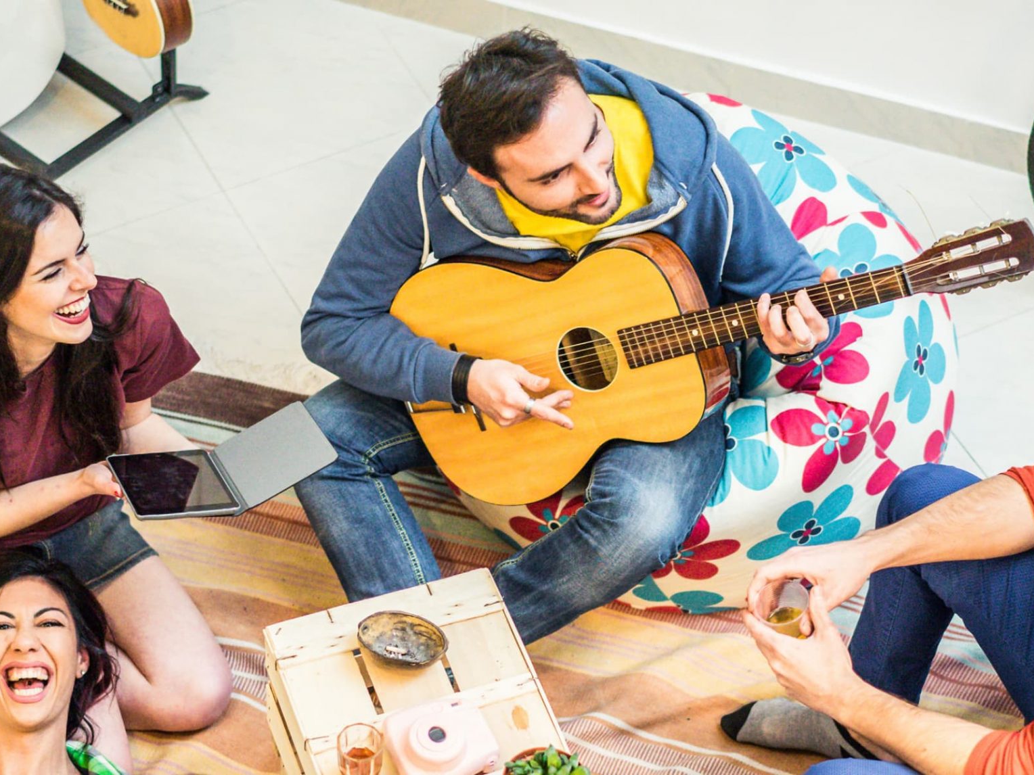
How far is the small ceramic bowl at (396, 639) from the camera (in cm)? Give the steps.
Endpoints: (357, 626), (446, 651)
Physical span ≈ 12.8 cm
Apparent span = √((446 − 357)² + (651 − 626)²) = 92 px
Focal length ≈ 1390 px
Distance = focal length × physical span ÷ apparent span = 1390 × 12.8 ÷ 92 = 193.4 cm
